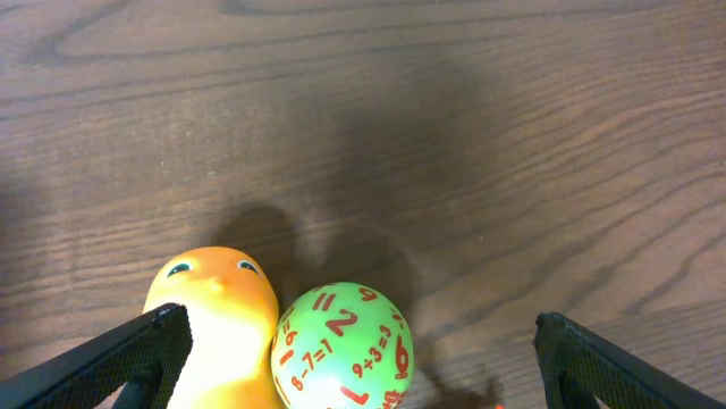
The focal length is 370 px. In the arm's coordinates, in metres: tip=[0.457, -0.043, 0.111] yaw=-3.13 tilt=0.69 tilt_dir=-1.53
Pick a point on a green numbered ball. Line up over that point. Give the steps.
Green numbered ball: at (342, 341)
Where the gripper would land: (363, 325)
Gap right in the picture ~ -0.008 m
Gap up in the picture ~ -0.006 m
Picture right, in the arm's axes = (cos(yaw), sin(yaw)) = (cos(-3.13), sin(-3.13)) = (-1.000, -0.012)
Picture up, in the arm's axes = (-sin(yaw), cos(yaw)) = (0.012, -1.000)
Move = gap right * picture right + gap up * picture up = -0.008 * (-1.000, -0.012) + (-0.006) * (0.012, -1.000) = (0.008, 0.006) m
Goal = tip + move = (0.457, -0.043) + (0.008, 0.006) = (0.465, -0.037) m
Distance to move = sqrt(0.008**2 + 0.006**2) = 0.010 m
Lined up to begin with (within 0.02 m)? 0.010 < 0.02, so yes
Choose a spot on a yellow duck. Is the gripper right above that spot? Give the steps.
Yellow duck: at (212, 280)
Where the gripper would land: (363, 325)
Gap right in the picture ~ -0.064 m
Gap up in the picture ~ 0.018 m
Picture right, in the arm's axes = (cos(yaw), sin(yaw)) = (cos(-3.13), sin(-3.13)) = (-1.000, -0.012)
Picture up, in the arm's axes = (-sin(yaw), cos(yaw)) = (0.012, -1.000)
Move = gap right * picture right + gap up * picture up = -0.064 * (-1.000, -0.012) + 0.018 * (0.012, -1.000) = (0.064, -0.017) m
Goal = tip + move = (0.457, -0.043) + (0.064, -0.017) = (0.521, -0.060) m
Distance to move = sqrt(0.064**2 + (-0.017)**2) = 0.066 m
Lined up (within 0.02 m)? 0.066 >= 0.02, so no
